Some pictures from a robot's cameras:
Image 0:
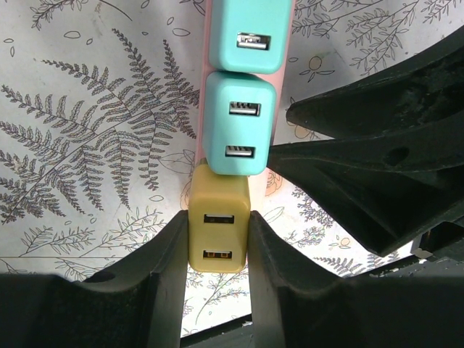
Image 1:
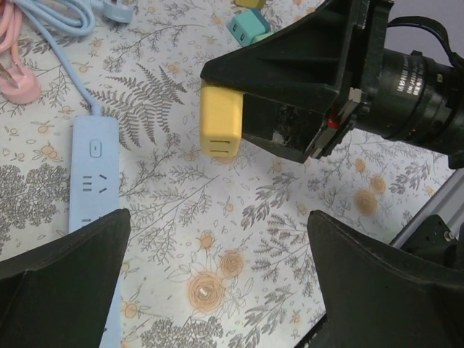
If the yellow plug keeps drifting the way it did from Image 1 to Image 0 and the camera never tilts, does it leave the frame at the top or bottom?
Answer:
bottom
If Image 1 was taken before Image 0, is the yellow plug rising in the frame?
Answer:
no
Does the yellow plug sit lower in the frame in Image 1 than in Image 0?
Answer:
no
